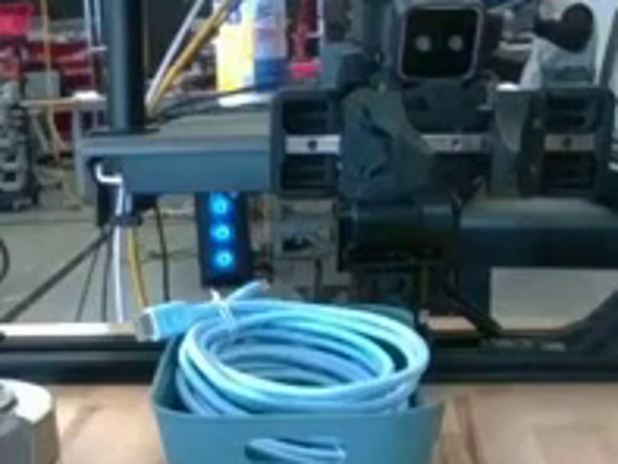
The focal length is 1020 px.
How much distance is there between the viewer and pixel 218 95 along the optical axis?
1.211 metres

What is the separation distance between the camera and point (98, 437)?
57.7cm

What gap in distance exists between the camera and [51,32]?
11.785 ft

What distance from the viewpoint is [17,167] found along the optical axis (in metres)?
3.581

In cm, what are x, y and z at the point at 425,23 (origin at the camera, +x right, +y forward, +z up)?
(6.0, 59.4, 11.2)

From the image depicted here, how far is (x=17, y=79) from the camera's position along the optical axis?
11.680 ft

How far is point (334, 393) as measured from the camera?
1.491 ft

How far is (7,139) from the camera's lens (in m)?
3.557

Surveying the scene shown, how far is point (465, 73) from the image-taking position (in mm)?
598

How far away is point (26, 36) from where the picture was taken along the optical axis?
357.4 cm

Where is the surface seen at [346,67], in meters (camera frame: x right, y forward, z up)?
(0.017, 0.595, 0.090)
